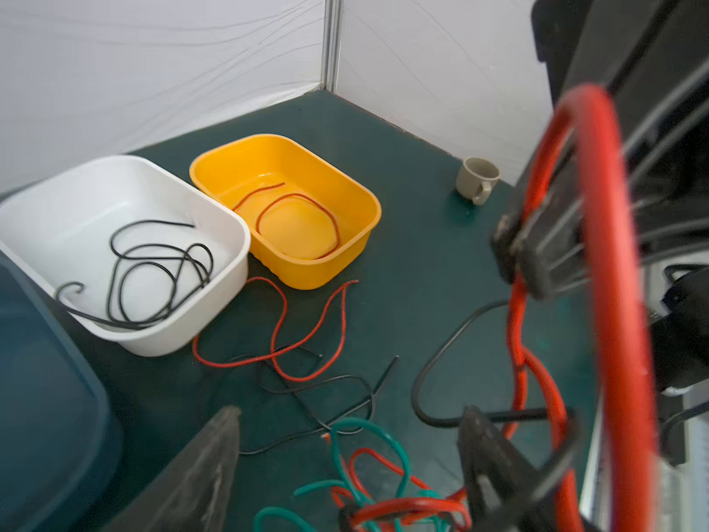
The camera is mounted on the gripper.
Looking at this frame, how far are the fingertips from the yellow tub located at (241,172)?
around 43.8 centimetres

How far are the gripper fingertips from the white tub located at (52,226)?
around 42.9 centimetres

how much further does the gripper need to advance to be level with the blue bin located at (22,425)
around 10.0 centimetres

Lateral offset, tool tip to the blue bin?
left 26.1 centimetres

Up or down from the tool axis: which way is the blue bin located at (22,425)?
down

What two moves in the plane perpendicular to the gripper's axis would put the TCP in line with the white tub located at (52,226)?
left 33.6 centimetres / down 3.8 centimetres

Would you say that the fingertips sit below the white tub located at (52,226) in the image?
yes

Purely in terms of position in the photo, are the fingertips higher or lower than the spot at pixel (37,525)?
higher

